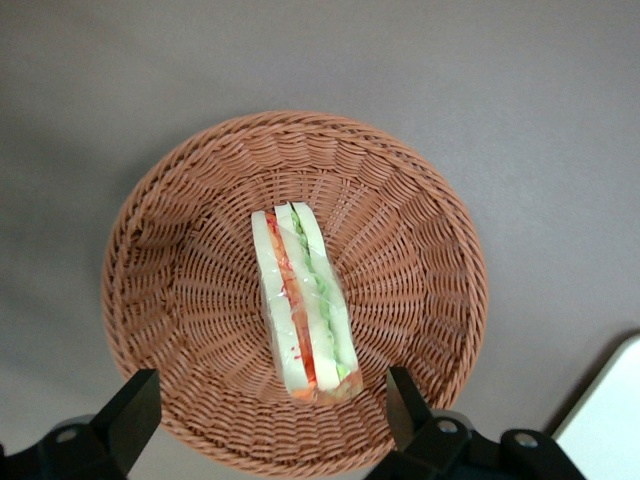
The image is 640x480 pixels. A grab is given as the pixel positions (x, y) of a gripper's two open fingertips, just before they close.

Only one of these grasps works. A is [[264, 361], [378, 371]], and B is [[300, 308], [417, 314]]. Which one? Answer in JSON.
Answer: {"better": "A", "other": "finger_hits_object"}

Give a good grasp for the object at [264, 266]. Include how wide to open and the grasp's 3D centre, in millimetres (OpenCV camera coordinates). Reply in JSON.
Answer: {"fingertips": [[258, 349], [374, 317]], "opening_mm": 77, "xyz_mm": [-4, 56, 246]}

